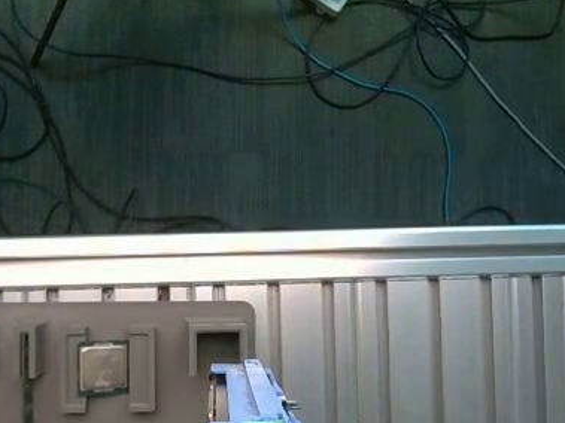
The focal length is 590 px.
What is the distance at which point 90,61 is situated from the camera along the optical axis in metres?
1.277

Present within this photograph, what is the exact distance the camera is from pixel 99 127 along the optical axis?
126.3cm

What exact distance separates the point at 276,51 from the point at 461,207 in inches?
21.12

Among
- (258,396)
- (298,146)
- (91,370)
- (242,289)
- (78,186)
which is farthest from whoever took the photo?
(298,146)

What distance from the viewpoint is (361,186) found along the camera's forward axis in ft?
4.367

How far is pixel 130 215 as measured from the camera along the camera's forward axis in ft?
4.094

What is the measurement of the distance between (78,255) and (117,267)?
0.029m

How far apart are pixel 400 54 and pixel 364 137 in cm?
20.8

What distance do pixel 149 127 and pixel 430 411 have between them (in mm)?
988

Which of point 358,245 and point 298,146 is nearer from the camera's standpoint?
point 358,245

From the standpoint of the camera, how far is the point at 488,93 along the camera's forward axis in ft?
4.589

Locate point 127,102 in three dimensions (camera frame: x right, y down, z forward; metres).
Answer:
(-0.338, -0.237, 1.279)

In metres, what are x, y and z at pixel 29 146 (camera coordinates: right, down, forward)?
(-0.546, -0.141, 1.238)

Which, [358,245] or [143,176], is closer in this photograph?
[358,245]

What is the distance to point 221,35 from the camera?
4.356ft

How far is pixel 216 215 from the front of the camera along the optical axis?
127.5 centimetres

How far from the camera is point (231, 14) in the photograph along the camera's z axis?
1336 mm
